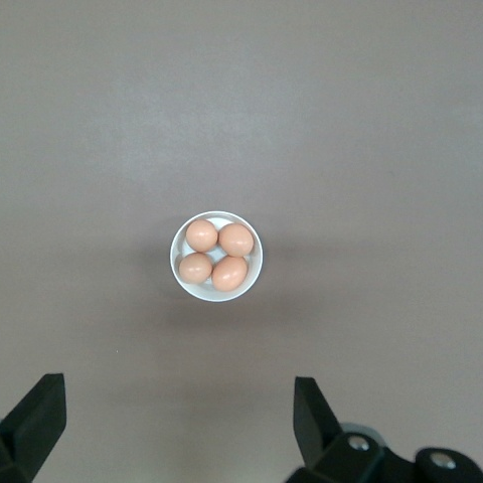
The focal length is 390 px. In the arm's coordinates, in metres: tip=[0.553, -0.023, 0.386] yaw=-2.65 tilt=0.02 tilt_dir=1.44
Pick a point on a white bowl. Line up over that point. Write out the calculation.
White bowl: pixel (204, 291)
Going straight down, the gripper lands at: (200, 253)
Offset right in the image: about 0.004 m
Offset up in the image: about -0.052 m
Image right, in the arm's axes = (cos(yaw), sin(yaw)) = (cos(-2.65), sin(-2.65)) = (-0.882, -0.472)
Image up, in the arm's axes = (-sin(yaw), cos(yaw)) = (0.472, -0.882)
Move = offset right * image right + offset up * image up = 0.004 * (-0.882, -0.472) + (-0.052) * (0.472, -0.882) = (-0.028, 0.044) m
Target = tip + move = (0.553, -0.023) + (-0.028, 0.044) = (0.525, 0.021) m
Length of the move = sqrt((-0.028)^2 + 0.044^2) = 0.052 m
Lined up already (within 0.02 m)? 0.052 >= 0.02, so no
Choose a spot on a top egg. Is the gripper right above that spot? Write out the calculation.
Top egg: pixel (200, 233)
Going straight down, the gripper lands at: (200, 253)
Offset right in the image: about 0.000 m
Offset up in the image: about 0.027 m
Image right, in the arm's axes = (cos(yaw), sin(yaw)) = (cos(-2.65), sin(-2.65)) = (-0.882, -0.472)
Image up, in the arm's axes = (-sin(yaw), cos(yaw)) = (0.472, -0.882)
Move = offset right * image right + offset up * image up = 0.000 * (-0.882, -0.472) + 0.027 * (0.472, -0.882) = (0.013, -0.024) m
Target = tip + move = (0.553, -0.023) + (0.013, -0.024) = (0.566, -0.047) m
Length of the move = sqrt(0.013^2 + (-0.024)^2) = 0.027 m
Lined up (within 0.02 m)? 0.027 >= 0.02, so no
